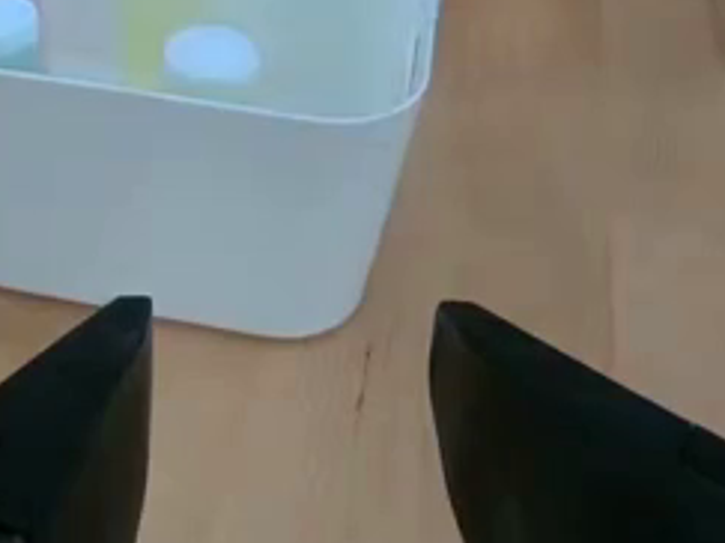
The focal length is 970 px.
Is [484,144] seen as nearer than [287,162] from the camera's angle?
No

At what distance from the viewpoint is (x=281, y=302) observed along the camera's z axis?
0.26 m

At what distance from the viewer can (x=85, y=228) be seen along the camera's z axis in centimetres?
24.5

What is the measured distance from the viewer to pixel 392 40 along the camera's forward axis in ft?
1.03

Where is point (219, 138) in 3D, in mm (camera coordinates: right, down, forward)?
(-33, -30, 218)

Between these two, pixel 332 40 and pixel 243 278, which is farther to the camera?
pixel 332 40

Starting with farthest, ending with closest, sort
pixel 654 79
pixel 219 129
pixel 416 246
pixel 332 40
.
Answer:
1. pixel 654 79
2. pixel 332 40
3. pixel 416 246
4. pixel 219 129

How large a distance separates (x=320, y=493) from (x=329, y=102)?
0.501ft

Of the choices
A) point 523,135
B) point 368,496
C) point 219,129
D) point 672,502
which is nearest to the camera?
point 672,502

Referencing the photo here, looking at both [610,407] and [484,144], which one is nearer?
[610,407]

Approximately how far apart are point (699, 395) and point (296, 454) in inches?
4.41

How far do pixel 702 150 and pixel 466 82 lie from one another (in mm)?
87

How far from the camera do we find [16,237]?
0.25 metres

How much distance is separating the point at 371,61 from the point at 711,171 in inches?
4.95

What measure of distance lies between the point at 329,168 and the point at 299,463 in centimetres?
7.4

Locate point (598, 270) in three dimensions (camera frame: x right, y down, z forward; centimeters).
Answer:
(7.0, -0.1, 31.1)

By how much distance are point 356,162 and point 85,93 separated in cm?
6.4

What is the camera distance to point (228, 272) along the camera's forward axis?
25.1 centimetres

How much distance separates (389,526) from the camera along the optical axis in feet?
0.77

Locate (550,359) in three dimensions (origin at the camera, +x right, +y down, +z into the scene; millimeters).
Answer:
(16, 8, 92)

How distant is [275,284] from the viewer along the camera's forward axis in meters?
0.25

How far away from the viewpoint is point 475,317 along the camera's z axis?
0.336 ft

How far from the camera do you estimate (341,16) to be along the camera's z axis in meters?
0.33
